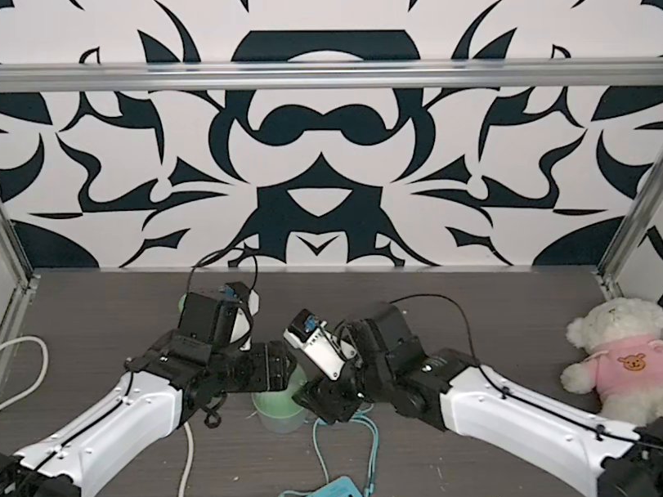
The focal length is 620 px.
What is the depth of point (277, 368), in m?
0.81
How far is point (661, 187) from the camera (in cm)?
109.0
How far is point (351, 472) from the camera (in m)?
0.94
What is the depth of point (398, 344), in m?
0.69
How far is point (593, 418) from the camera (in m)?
0.54
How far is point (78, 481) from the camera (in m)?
0.48
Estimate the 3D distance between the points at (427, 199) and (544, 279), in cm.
31.0
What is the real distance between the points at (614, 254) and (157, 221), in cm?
89.3
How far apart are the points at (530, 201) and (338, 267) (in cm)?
38.6
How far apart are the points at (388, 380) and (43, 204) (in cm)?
77.3
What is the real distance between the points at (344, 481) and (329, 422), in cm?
14.6
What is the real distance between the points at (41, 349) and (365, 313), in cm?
63.0
